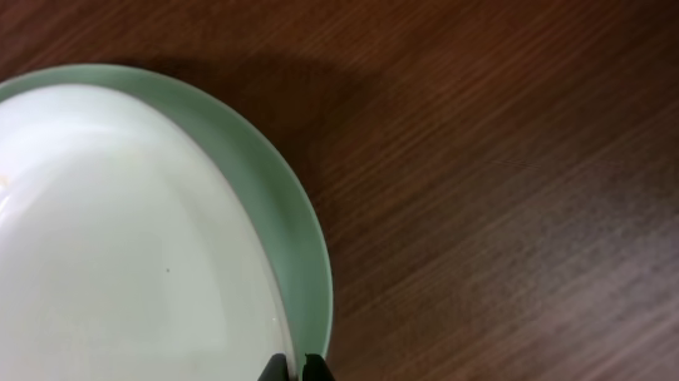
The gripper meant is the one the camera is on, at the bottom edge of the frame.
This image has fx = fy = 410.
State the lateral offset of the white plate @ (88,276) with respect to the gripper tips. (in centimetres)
6.8 centimetres to the left
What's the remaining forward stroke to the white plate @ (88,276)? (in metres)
roughly 0.041 metres
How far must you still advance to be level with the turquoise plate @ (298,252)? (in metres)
roughly 0.084 metres
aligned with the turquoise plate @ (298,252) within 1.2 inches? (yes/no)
yes
